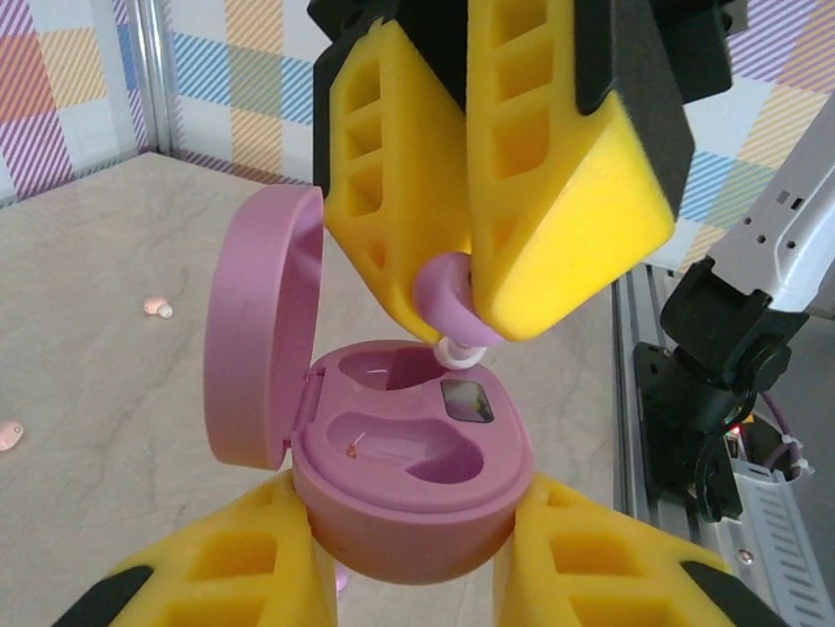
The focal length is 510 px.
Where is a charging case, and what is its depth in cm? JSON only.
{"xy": [412, 456], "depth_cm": 8.4}
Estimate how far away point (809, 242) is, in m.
0.33
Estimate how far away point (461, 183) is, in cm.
11.4
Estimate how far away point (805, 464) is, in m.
0.44
